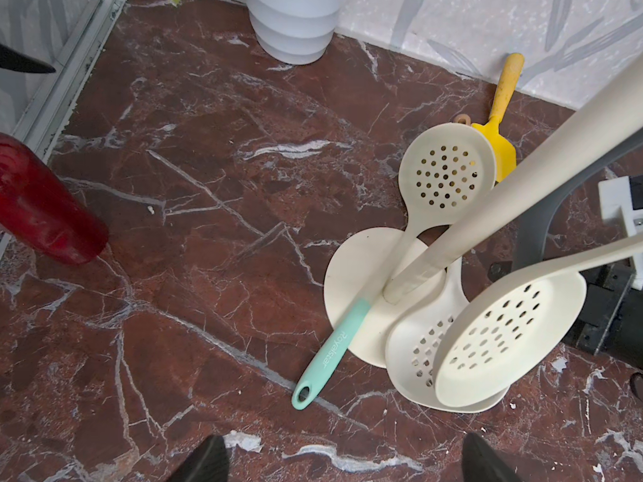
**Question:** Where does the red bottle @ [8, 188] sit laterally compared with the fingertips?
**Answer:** left 20.5 centimetres

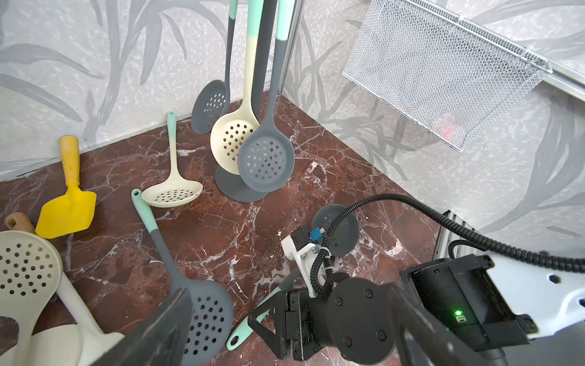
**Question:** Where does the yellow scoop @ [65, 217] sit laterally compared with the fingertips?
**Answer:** left 36.6 centimetres

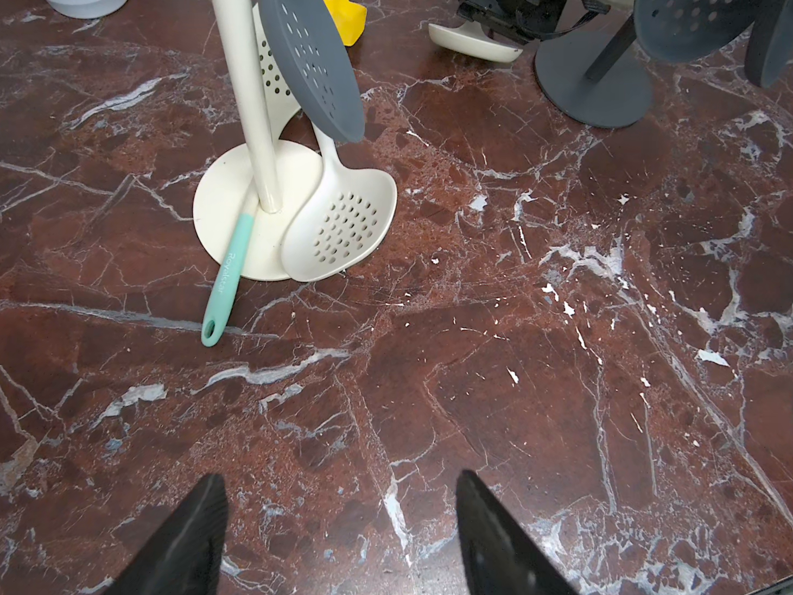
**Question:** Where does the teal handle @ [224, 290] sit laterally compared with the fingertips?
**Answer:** left 9.6 centimetres

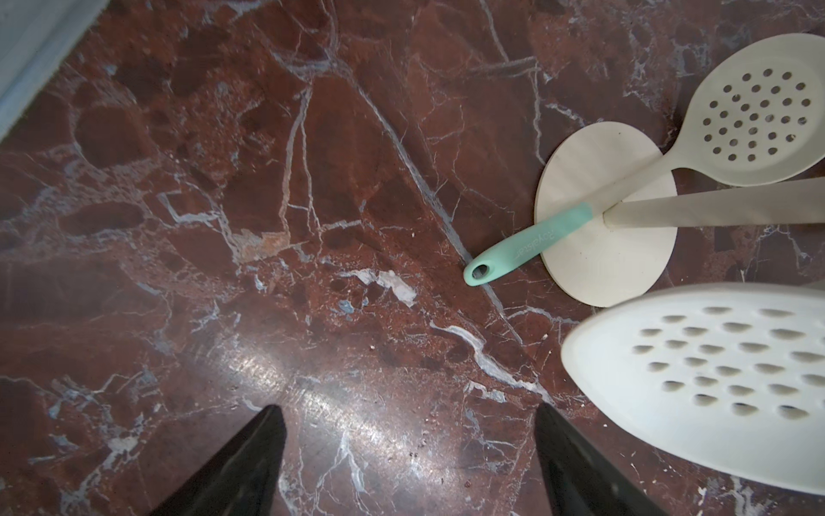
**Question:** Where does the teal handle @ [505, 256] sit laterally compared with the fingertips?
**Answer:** right 6.6 centimetres

